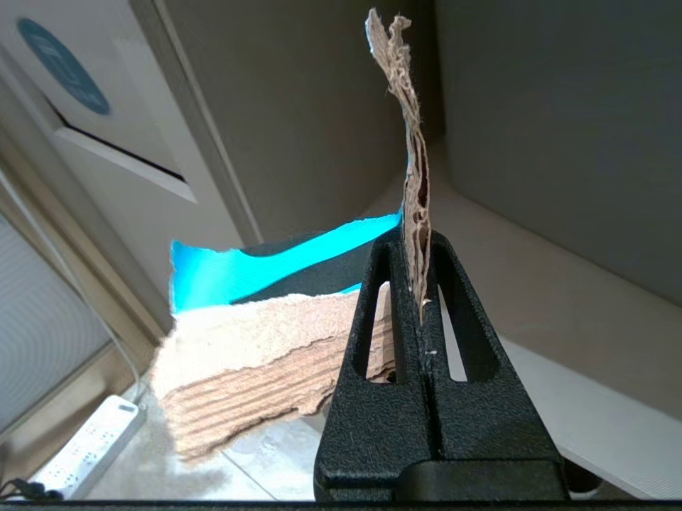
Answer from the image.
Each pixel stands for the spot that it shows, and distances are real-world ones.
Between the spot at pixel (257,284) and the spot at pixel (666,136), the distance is 0.29 meters.
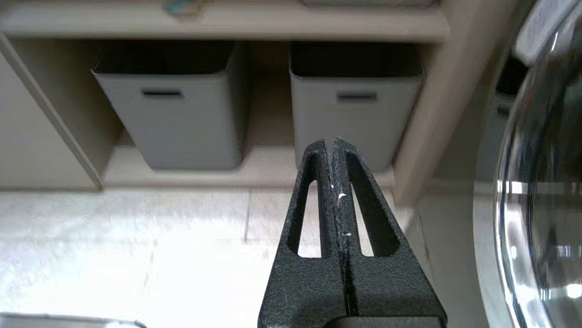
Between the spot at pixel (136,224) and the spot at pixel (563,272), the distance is 0.80 meters.
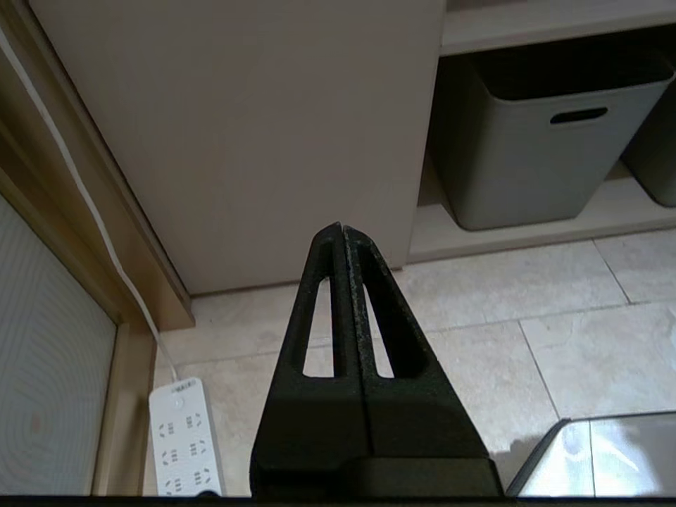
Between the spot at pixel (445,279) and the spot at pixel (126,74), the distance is 0.62 meters.
